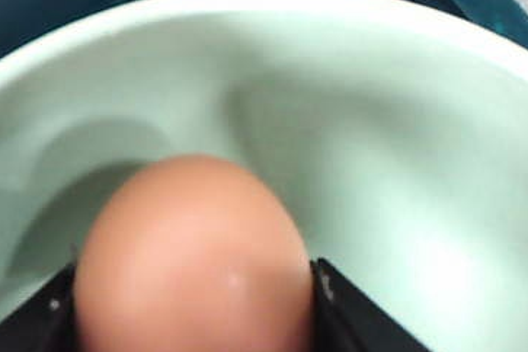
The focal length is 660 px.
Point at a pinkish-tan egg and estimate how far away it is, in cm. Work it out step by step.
Location: (194, 307)
Edges: (76, 315), (312, 315)
Apparent size = 312 − 76 = 236 px
Real size ≈ 3.7 cm
Depth = focal length × real size / apparent size = 660 × 3.7 / 236 = 10.3 cm
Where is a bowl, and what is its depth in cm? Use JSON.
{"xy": [415, 156], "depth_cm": 12.1}
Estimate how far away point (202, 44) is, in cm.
9.9
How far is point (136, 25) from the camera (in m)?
0.087
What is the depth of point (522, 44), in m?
0.139
